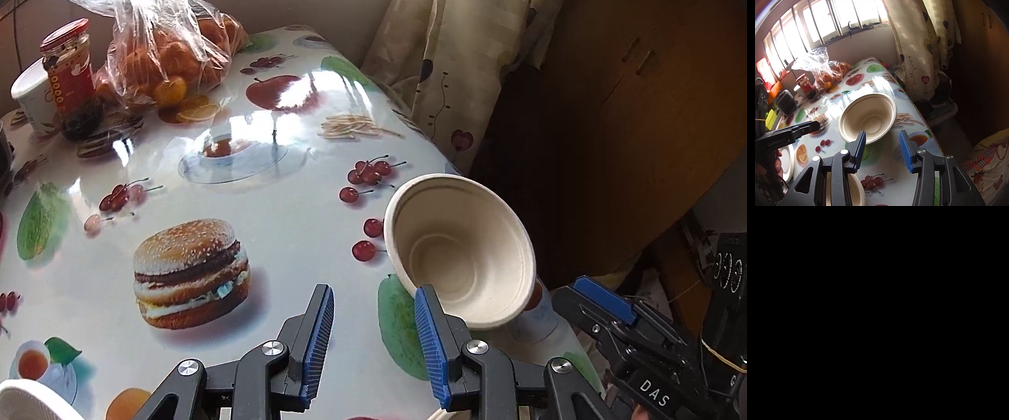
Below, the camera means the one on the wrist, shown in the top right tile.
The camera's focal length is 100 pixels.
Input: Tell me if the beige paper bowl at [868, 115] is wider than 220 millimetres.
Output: No
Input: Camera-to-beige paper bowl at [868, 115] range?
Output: Seen from the camera, the beige paper bowl at [868, 115] lies at a depth of 251 millimetres.
